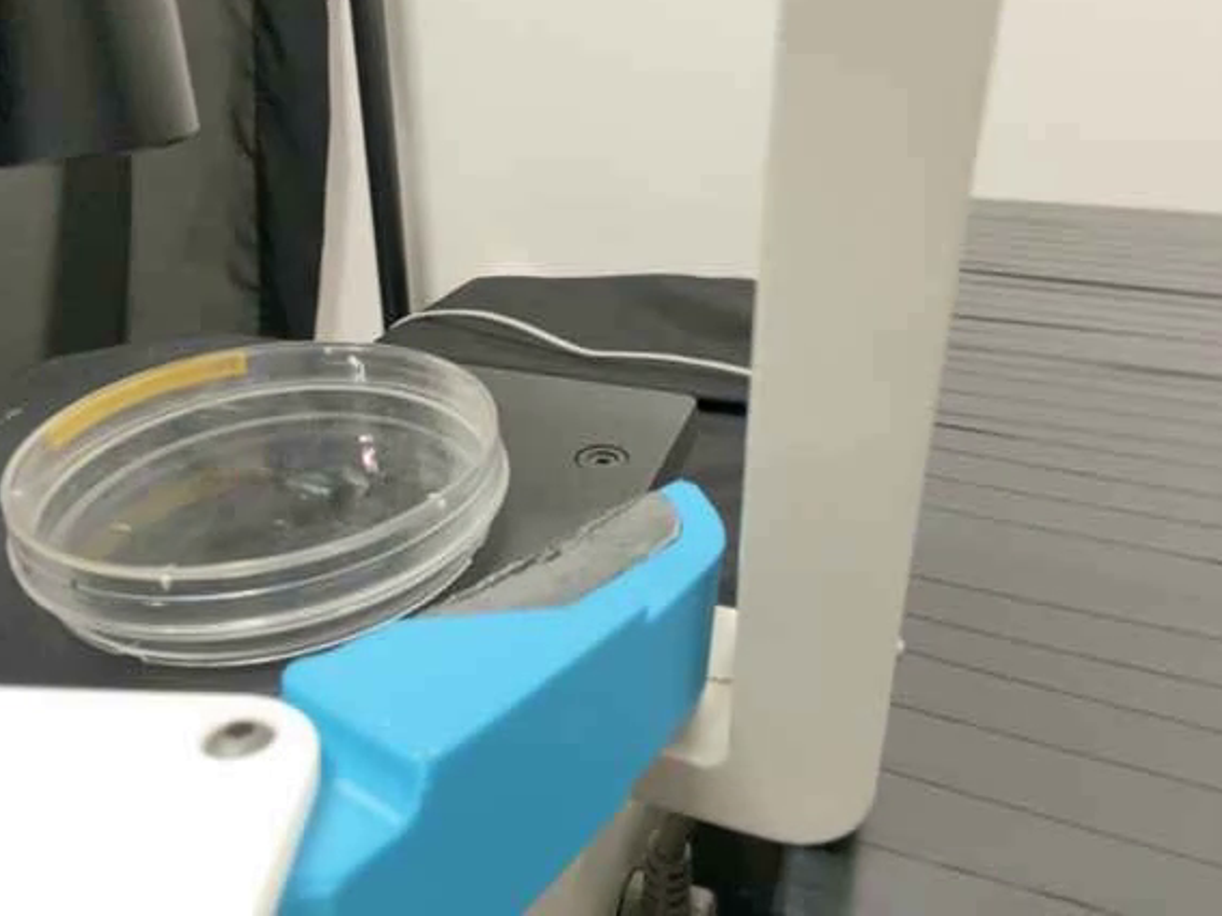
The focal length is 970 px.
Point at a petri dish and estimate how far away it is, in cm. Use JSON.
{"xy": [251, 505], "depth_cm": 19.6}
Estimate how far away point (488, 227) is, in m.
0.908
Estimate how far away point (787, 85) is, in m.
0.104
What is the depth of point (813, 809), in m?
0.142
